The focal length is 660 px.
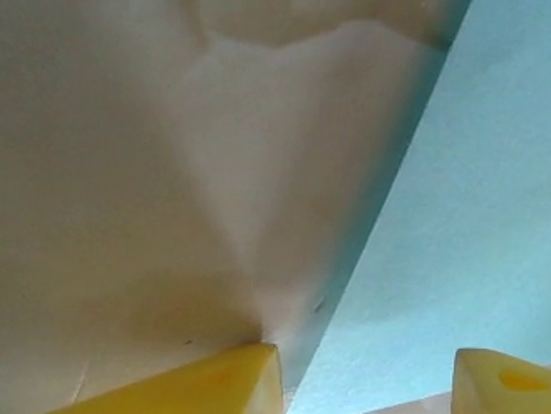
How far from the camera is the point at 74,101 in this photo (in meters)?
0.061

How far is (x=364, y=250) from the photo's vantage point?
0.094 m

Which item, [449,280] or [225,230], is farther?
[449,280]

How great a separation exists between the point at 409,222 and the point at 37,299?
0.050 m

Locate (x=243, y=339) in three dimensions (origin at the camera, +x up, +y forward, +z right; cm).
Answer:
(-1.8, 9.2, -0.4)

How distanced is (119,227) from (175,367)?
0.025m

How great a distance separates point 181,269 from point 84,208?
1.5cm

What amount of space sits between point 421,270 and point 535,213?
0.025 metres

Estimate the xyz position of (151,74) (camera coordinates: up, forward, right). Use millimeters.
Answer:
(12, 63, -11)

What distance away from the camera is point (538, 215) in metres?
0.112

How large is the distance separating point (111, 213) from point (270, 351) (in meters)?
0.032

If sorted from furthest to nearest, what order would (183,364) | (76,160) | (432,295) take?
(432,295) > (183,364) > (76,160)

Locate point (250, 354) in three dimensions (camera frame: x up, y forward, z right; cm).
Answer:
(-1.9, 8.9, -0.3)

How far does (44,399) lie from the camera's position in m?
0.081

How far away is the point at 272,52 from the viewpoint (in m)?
0.067

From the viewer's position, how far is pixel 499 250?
0.368 ft

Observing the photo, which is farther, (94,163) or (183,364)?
(183,364)

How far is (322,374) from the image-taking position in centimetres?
10.6

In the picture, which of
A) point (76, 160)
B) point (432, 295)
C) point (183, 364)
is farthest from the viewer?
point (432, 295)

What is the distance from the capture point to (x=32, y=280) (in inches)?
2.76

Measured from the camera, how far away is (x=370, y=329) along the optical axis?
0.106 metres

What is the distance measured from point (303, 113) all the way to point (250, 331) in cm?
3.3
